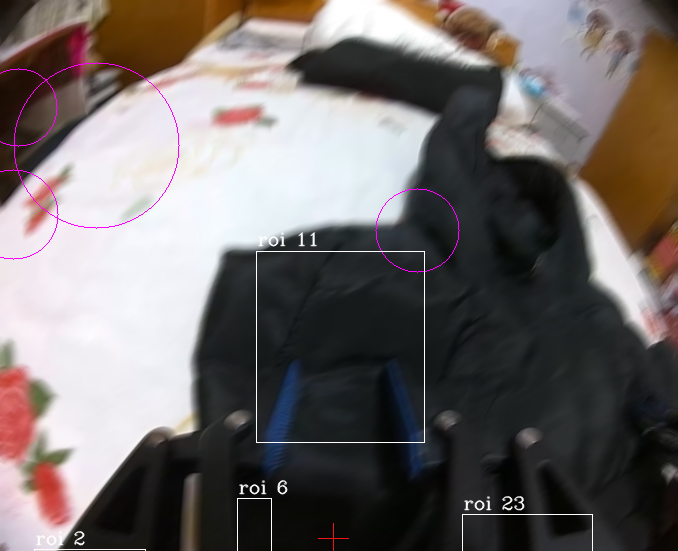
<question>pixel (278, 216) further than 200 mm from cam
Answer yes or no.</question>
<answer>Yes.</answer>
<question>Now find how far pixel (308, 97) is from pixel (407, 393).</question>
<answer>Approx. 578 mm.</answer>
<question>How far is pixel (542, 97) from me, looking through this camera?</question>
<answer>Approx. 883 mm.</answer>
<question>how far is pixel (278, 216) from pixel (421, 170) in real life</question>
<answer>Approx. 143 mm.</answer>
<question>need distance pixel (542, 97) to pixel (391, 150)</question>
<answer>Approx. 1255 mm.</answer>
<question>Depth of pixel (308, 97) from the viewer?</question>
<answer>Approx. 489 mm.</answer>
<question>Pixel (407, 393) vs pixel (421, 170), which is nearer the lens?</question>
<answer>Pixel (407, 393).</answer>
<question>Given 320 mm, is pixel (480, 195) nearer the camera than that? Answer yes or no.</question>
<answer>Yes.</answer>
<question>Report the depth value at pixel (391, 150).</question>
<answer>Approx. 382 mm.</answer>
